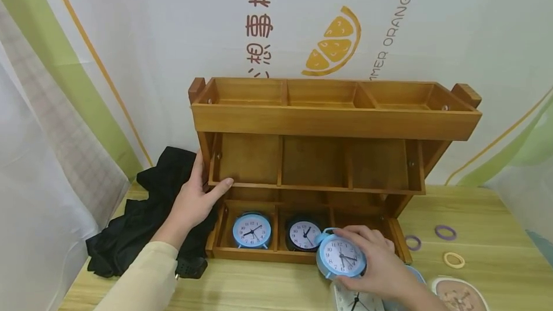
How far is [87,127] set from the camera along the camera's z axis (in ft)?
1.764

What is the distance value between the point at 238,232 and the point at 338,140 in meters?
0.317

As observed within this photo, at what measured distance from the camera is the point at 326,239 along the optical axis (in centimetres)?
55.5

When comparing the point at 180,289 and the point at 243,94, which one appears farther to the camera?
the point at 180,289

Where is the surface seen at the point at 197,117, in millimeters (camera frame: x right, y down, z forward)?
(-117, -63, 390)

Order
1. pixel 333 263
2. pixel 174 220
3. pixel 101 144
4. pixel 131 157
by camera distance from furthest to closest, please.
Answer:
pixel 131 157 → pixel 101 144 → pixel 333 263 → pixel 174 220

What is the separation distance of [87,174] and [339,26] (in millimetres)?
590

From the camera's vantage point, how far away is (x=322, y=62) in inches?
18.75

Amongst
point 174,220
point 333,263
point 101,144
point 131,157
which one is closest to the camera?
point 174,220

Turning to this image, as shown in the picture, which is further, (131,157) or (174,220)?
(131,157)

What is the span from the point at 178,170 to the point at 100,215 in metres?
0.215

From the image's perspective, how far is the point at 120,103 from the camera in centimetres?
51.7

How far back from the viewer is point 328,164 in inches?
22.10

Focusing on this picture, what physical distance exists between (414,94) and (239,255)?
19.33 inches

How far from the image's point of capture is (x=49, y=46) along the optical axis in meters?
0.384

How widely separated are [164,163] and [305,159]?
1.125ft

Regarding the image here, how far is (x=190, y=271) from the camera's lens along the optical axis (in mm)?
438

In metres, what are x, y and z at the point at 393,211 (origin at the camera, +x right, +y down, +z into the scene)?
(0.263, 0.139, 0.644)

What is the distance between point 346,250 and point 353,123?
0.298 meters

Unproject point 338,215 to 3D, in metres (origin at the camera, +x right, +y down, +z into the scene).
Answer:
(0.144, 0.155, 0.660)

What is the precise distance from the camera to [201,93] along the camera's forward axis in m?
0.407

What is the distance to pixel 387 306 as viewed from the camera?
0.519 meters
